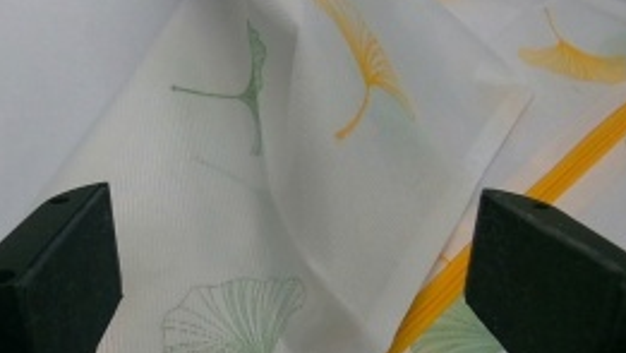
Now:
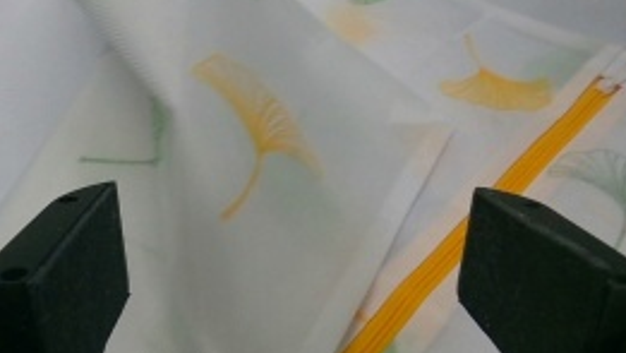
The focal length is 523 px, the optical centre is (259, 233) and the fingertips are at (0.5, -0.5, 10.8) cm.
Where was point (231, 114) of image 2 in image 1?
[344, 43]
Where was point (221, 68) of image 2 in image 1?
[335, 0]
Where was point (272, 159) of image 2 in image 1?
[377, 93]
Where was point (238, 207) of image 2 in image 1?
[351, 129]
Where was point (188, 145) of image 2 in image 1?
[308, 62]
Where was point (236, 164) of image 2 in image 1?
[348, 90]
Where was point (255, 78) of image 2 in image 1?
[360, 16]
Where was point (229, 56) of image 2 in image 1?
out of view
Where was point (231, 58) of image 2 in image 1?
out of view
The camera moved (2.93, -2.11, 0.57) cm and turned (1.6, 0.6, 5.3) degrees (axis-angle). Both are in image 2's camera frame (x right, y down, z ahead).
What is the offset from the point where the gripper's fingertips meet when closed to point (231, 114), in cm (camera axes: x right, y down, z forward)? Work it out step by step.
Same point in image 1: (344, 43)
Lens distortion: small
Corrected for the turn = (344, 43) rotated by (-1.6, -0.6, -5.3) degrees = (321, 53)
Parallax in x = 321 - 231 = 90 px
Pixels from centre = 321 - 259 = 62 px
Depth = (focal length · move right - pixels from centre · move ahead) / parallax = (523 · 2.93 - 62 · 0.57) / 90 = (1532.39 - 35.34) / 90 = 1497.05 / 90 = 16.6 cm
Right of the camera = (x - centre x) · depth / focal length = (231 - 259) · 16.6 / 523 = -0.9 cm
Down from the camera = (y - centre y) · depth / focal length = (114 - 233) · 16.6 / 523 = -3.8 cm
Offset = (right, down, depth) - fingertips = (-0.9, -3.8, 16.6) - (0.5, -0.5, 10.8) = (-1.4, -3.3, 5.8) cm
Between the fingers? no
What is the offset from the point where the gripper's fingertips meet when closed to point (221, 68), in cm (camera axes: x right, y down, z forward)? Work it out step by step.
Same point in image 1: (335, 0)
Lens distortion: small
Corrected for the turn = (335, 0) rotated by (-1.6, -0.6, -5.3) degrees = (308, 12)
Parallax in x = 308 - 221 = 87 px
Pixels from centre = 308 - 259 = 49 px
Depth = (focal length · move right - pixels from centre · move ahead) / parallax = (523 · 2.93 - 49 · 0.57) / 87 = (1532.39 - 27.93) / 87 = 1504.46 / 87 = 17.3 cm
Right of the camera = (x - centre x) · depth / focal length = (221 - 259) · 17.3 / 523 = -1.3 cm
Down from the camera = (y - centre y) · depth / focal length = (68 - 233) · 17.3 / 523 = -5.5 cm
Offset = (right, down, depth) - fingertips = (-1.3, -5.5, 17.3) - (0.5, -0.5, 10.8) = (-1.8, -5.0, 6.5) cm
Between the fingers? no
